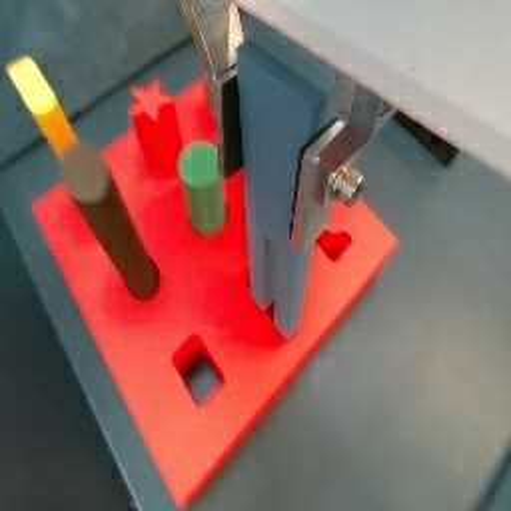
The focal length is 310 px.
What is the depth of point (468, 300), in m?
0.303
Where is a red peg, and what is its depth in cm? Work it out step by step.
Location: (152, 116)
Endpoints: (136, 134), (176, 121)
Size in pixels = √((176 − 136)² + (134 − 121)²) = 42 px
Real size ≈ 3.4 cm
Distance from the camera = focal length × real size ÷ size in pixels = 310 × 3.4 ÷ 42 = 25.1 cm
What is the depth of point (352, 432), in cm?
26.0
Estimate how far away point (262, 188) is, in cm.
15.1
